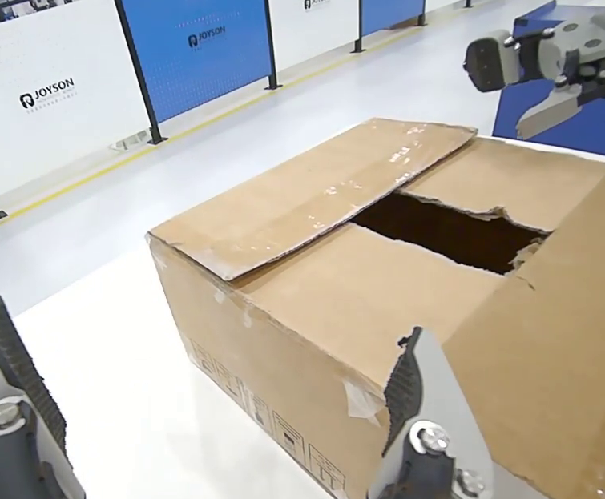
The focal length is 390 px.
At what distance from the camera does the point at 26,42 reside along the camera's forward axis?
2178mm

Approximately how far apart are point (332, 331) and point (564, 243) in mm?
160

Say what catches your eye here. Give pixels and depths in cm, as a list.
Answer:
- box [356,282]: 21.0 cm

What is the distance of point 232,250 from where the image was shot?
0.263 metres

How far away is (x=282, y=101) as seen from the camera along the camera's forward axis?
138.08 inches

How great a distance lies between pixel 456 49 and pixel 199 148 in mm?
2797

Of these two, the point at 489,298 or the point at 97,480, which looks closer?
the point at 489,298

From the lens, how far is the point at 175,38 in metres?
2.965

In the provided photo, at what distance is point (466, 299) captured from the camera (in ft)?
0.626

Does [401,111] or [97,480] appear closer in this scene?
[97,480]

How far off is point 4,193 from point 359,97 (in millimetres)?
2750

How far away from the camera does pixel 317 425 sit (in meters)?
0.243

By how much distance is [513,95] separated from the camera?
1.165 m

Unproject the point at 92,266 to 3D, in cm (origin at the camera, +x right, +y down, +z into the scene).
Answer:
(-101.1, 6.5, 172.2)

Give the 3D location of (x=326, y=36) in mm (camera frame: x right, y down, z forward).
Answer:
(214, -2090, 4211)

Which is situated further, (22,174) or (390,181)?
(22,174)

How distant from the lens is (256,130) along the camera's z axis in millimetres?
2986

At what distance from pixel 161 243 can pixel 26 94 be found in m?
2.732
